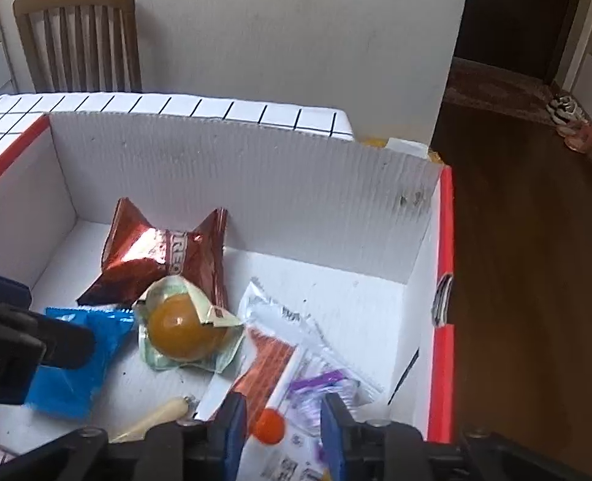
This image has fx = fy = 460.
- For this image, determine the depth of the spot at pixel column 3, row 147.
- It's roughly 44.5 centimetres from the lens.
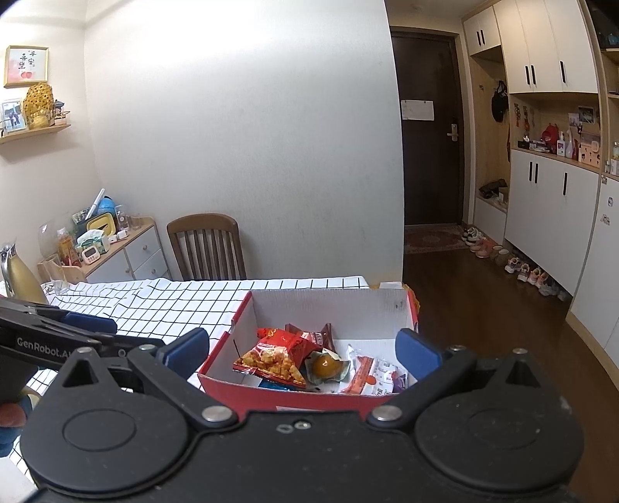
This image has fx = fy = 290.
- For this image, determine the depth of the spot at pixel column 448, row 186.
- It's roughly 272.0 centimetres from the lens.
